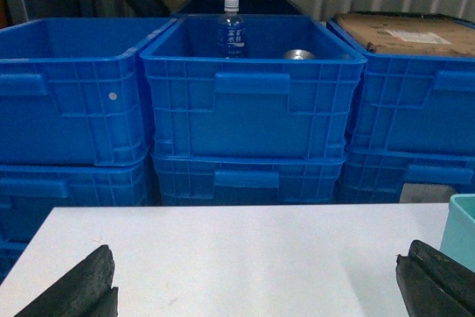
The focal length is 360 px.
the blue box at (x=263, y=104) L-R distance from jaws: Right: 42 millimetres
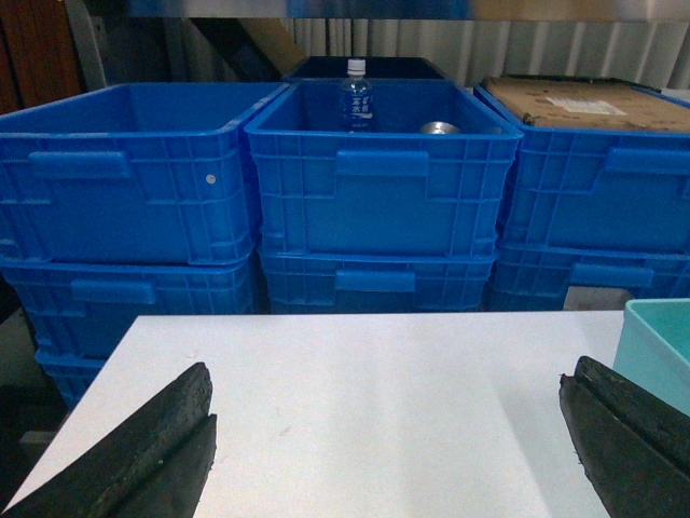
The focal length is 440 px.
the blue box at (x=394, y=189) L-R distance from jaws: Right: 40 millimetres
